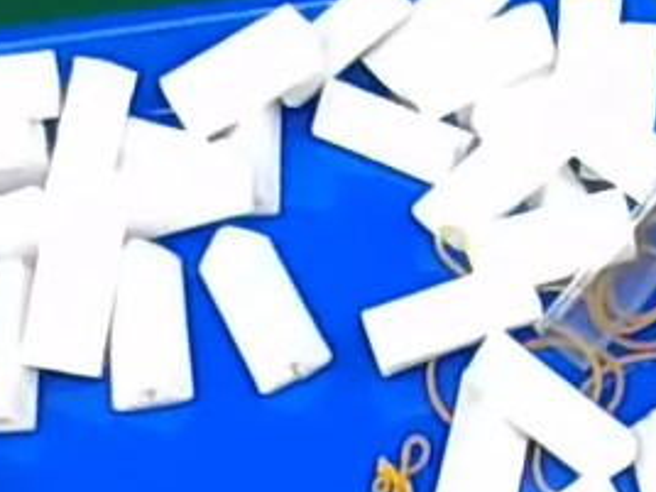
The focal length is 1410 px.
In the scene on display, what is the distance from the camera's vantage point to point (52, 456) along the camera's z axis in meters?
0.383

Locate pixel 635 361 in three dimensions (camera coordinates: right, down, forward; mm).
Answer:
(83, 31, 376)

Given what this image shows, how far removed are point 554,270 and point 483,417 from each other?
47 mm

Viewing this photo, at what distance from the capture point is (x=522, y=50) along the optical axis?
419mm

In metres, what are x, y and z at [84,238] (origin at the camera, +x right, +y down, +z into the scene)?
(-0.065, -0.002, 0.394)

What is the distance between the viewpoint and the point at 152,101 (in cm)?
41.9

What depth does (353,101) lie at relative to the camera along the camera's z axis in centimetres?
42.5

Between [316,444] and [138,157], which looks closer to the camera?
[316,444]

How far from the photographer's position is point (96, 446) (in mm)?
385

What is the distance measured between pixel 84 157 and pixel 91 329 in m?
0.055

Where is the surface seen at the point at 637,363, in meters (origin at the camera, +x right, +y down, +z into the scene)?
(0.084, 0.032, 0.376)

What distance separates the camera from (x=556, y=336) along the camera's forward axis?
0.377m

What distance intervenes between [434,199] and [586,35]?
73 millimetres

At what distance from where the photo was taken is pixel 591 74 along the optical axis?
0.415 metres

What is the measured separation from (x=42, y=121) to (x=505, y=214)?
136 mm

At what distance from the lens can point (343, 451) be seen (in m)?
0.371

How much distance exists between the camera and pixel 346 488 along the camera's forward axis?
366mm

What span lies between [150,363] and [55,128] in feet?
0.259

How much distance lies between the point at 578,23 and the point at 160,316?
5.92 inches

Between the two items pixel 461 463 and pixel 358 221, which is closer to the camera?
pixel 461 463
